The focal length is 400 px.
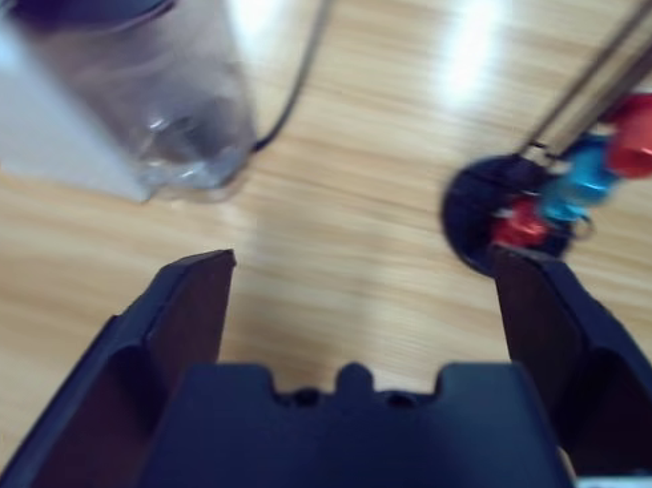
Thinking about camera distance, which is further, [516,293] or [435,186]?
[435,186]

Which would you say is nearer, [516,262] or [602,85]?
[516,262]

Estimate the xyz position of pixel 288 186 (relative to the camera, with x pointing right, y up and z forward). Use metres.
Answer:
(-0.030, 0.046, 0.329)

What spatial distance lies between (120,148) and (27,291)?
136mm

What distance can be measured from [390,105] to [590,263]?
0.215 meters

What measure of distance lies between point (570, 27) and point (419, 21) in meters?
0.151

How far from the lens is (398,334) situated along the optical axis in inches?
11.40

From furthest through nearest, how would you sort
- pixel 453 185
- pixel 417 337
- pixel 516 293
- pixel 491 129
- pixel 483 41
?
1. pixel 483 41
2. pixel 491 129
3. pixel 453 185
4. pixel 417 337
5. pixel 516 293

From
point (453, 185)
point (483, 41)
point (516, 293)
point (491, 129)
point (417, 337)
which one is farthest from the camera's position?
point (483, 41)

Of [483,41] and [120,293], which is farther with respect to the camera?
[483,41]

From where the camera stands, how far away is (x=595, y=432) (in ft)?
0.230

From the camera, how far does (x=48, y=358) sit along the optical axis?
284 mm

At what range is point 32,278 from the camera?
0.303 meters

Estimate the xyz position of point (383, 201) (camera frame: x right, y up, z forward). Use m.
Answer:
(0.048, 0.035, 0.325)

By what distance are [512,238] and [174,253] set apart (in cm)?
24.7

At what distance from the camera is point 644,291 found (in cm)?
30.1

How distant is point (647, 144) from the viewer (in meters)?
0.155

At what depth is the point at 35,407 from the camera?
273mm

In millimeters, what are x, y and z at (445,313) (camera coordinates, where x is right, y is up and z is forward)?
(91, -53, 295)

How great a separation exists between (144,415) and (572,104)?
1.366ft

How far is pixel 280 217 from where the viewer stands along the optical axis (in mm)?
320

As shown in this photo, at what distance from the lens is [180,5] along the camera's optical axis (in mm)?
175

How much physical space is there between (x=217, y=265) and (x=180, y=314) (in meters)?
0.026
